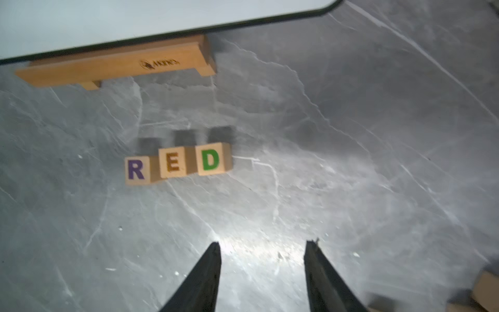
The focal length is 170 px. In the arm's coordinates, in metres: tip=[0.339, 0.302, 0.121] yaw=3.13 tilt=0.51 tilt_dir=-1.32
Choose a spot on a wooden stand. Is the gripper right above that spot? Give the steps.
Wooden stand: at (182, 53)
Where the gripper would land: (268, 202)
Offset right in the image ≈ -0.074 m
Offset up in the image ≈ 0.134 m
Image right, in the arm's axes = (cos(yaw), sin(yaw)) = (cos(3.13), sin(3.13)) = (-1.000, 0.012)
Image up, in the arm's axes = (-sin(yaw), cos(yaw)) = (-0.012, -1.000)
Move = offset right · image right + offset up · image up = -0.074 · (-1.000, 0.012) + 0.134 · (-0.012, -1.000) = (0.072, -0.135) m
New position = tip + move = (0.339, 0.302) + (0.072, -0.135) = (0.411, 0.167) m
Length of the move = √(0.072² + (-0.135)²) = 0.153 m
Lined up (within 0.02 m)? 0.153 ≥ 0.02, so no
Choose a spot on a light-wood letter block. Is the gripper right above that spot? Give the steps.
Light-wood letter block: at (214, 155)
Where the gripper would land: (268, 202)
Offset right in the image ≈ -0.055 m
Offset up in the image ≈ 0.050 m
Image right, in the arm's axes = (cos(yaw), sin(yaw)) = (cos(3.13), sin(3.13)) = (-1.000, 0.012)
Image up, in the arm's axes = (-sin(yaw), cos(yaw)) = (-0.012, -1.000)
Move = offset right · image right + offset up · image up = -0.055 · (-1.000, 0.012) + 0.050 · (-0.012, -1.000) = (0.054, -0.051) m
New position = tip + move = (0.339, 0.302) + (0.054, -0.051) = (0.393, 0.251) m
Length of the move = √(0.054² + (-0.051)²) = 0.074 m
Lined up (within 0.02 m)? 0.074 ≥ 0.02, so no
